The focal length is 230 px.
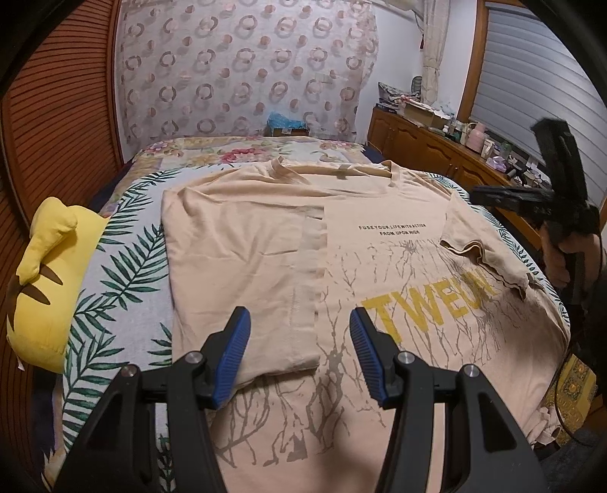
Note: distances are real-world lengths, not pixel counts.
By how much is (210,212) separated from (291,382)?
0.187 meters

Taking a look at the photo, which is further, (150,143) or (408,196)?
(150,143)

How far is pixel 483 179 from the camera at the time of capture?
3.485 feet

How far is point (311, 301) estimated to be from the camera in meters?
0.173

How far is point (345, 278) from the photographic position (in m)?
0.201

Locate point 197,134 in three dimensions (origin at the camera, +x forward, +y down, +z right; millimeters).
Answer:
(1710, -1035, -916)

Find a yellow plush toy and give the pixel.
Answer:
[49,272]

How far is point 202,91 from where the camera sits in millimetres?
1468

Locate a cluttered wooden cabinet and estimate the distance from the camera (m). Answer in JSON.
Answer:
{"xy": [436, 148], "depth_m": 1.377}

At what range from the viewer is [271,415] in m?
0.112

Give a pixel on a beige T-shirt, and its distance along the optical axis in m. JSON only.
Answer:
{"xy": [265, 242], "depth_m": 0.218}

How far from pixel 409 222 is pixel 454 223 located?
3.95 inches

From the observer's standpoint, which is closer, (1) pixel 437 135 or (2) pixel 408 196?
(2) pixel 408 196

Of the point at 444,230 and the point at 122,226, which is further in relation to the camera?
the point at 444,230

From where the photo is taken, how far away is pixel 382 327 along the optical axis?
0.551 ft

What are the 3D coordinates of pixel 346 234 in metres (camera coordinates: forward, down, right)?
(0.247, -0.018, 0.049)

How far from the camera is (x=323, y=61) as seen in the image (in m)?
1.528

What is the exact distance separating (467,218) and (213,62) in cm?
204.8

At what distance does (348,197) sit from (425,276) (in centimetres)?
15.0

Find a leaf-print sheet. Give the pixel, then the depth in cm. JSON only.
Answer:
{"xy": [121, 265], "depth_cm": 17.4}

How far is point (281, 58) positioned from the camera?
145.6 cm
